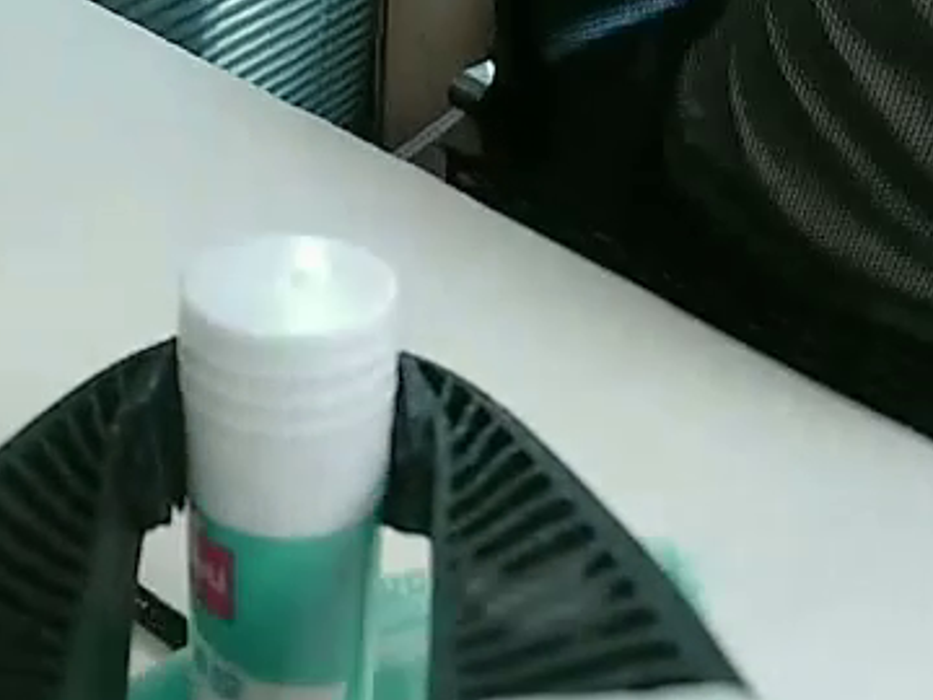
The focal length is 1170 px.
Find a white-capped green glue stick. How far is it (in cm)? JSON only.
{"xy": [283, 488], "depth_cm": 12.5}
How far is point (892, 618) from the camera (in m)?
0.410
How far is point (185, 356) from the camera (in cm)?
12.6
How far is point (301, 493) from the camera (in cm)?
12.6
